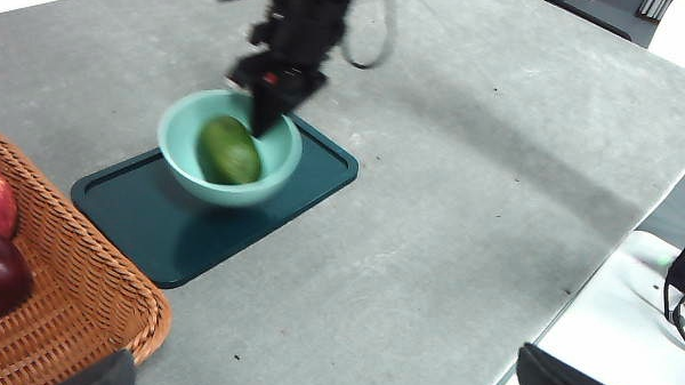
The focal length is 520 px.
How far do the fingertips need to slide left or right to match up with the dark green tray at <176, 235>, in cm? Digits only. Positive means left.
+14.3

How far ahead of the fingertips is the teal bowl at <184, 120>, measured along the gripper's pointing direction, in cm? Digits only.
40.6

So is the wicker basket at <95, 306> left of the fingers, or right of them?
left

